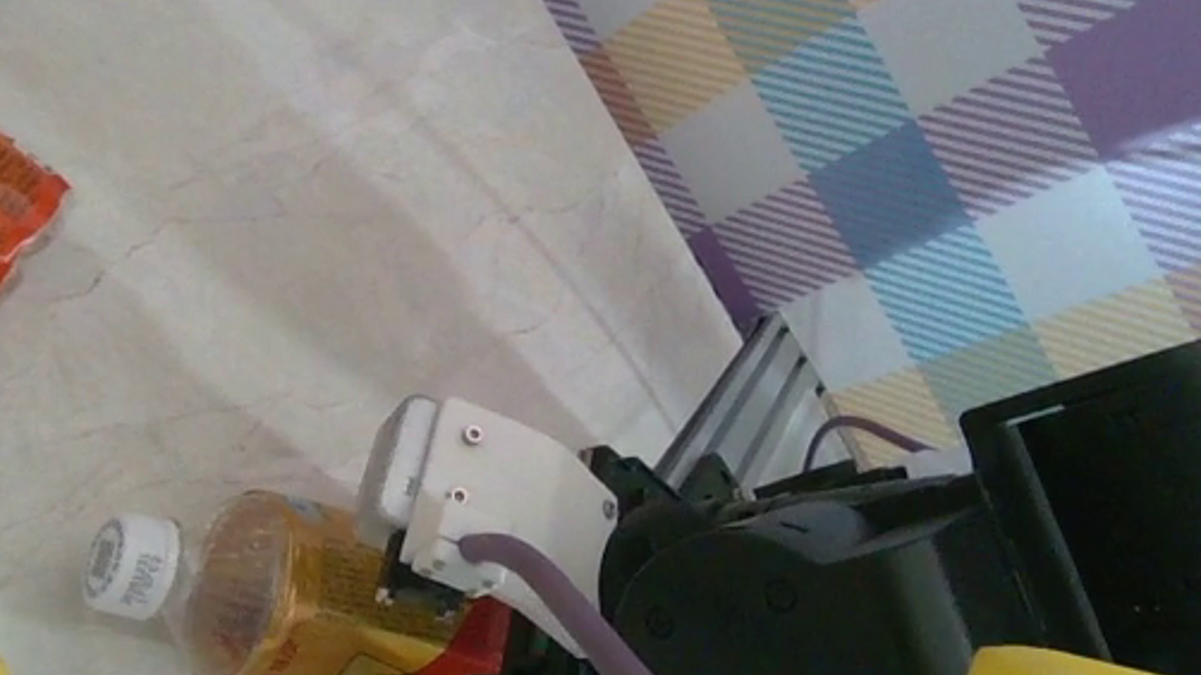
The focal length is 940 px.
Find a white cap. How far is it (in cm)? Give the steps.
Pixel: (135, 556)
Opposite edges: (122, 616), (142, 515)
Apparent size = √((142 - 122)² + (616 - 515)²) = 103 px
Actual size ≈ 3.1 cm
Distance from the camera = focal length · actual size / apparent size = 940 · 3.1 / 103 = 28.3 cm
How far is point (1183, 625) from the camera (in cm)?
18.4
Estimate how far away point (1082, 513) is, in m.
0.195
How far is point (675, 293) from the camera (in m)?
0.671
